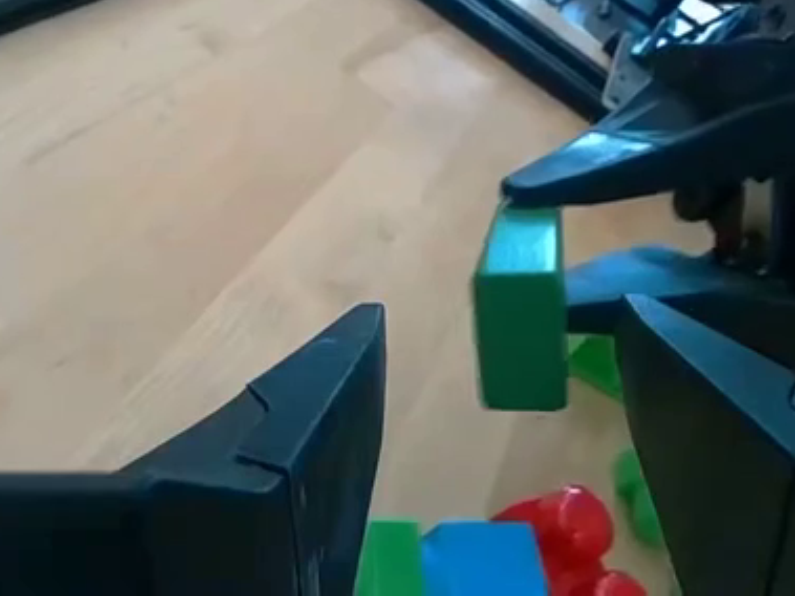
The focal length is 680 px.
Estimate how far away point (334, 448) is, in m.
0.075
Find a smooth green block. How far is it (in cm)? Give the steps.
Position in the image: (517, 278)
Endpoints: (475, 310), (565, 307)
Size in pixels = sqrt((565 - 475)**2 + (310 - 307)**2) = 90 px
Real size ~ 1.4 cm
Distance from the camera = focal length * real size / size in pixels = 680 * 1.4 / 90 = 10.6 cm
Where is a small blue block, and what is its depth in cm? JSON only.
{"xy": [479, 555], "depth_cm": 22.8}
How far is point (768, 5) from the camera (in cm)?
17.7
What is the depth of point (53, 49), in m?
0.327
